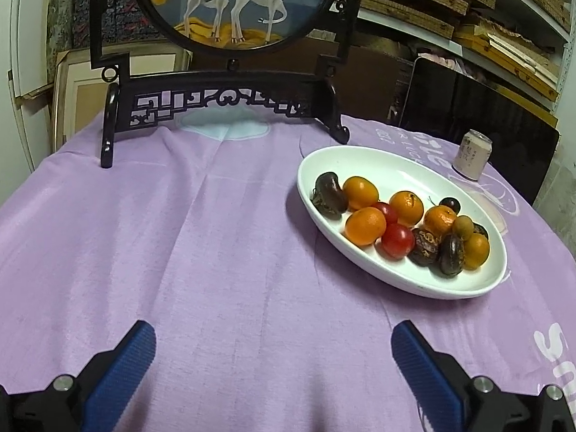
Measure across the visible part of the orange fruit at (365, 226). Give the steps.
Real size: about 3.1 cm
Endpoints: (352, 213), (377, 238)
Apparent size = sqrt((377 - 352)^2 + (238 - 213)^2) = 35 px
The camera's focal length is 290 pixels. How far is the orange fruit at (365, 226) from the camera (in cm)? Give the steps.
Distance from the camera = focal length * real size / apparent size = 290 * 3.1 / 35 = 25.7 cm
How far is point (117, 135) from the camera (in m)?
0.386
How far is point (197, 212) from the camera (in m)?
0.273
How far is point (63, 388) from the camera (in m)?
0.059
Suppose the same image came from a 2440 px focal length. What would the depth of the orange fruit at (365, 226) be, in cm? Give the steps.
Distance from the camera = focal length * real size / apparent size = 2440 * 3.1 / 35 = 216.1 cm
